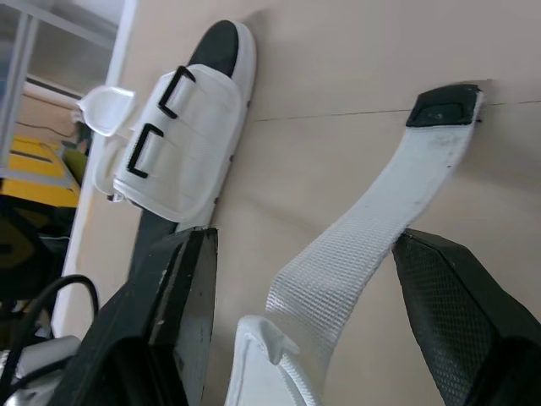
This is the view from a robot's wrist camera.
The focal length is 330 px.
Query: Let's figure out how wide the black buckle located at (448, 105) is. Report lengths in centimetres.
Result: 2.4
